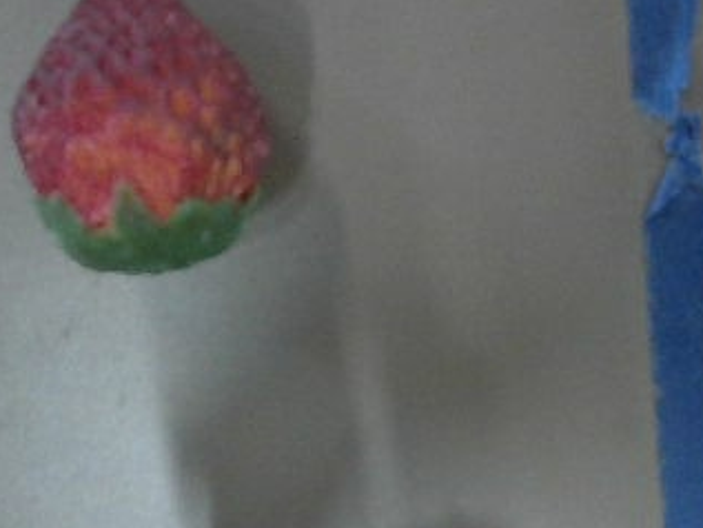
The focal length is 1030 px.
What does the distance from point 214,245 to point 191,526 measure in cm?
5.1

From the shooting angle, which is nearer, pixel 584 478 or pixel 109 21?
pixel 109 21

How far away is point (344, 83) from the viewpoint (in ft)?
0.482

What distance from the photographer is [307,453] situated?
0.155 metres

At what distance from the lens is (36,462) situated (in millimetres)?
159

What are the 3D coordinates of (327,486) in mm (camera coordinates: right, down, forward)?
(-4, 34, 156)

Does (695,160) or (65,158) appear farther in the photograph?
(695,160)

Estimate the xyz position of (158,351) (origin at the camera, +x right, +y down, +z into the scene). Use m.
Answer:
(-0.029, 0.013, 0.155)

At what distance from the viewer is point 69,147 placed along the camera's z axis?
12.3 cm

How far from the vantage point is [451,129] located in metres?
0.147

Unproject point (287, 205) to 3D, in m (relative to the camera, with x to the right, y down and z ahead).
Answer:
(-0.009, -0.008, 0.150)

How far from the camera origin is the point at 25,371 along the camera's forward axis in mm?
157

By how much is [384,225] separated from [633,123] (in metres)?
0.037

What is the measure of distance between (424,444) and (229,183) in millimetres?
51

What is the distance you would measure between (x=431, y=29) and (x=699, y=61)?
0.037 metres

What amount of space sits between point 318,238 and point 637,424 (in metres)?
0.054

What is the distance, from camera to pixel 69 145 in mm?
123

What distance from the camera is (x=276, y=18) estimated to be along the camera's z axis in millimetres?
146

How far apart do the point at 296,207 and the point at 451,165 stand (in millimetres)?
23

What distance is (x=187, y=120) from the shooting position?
4.84 inches
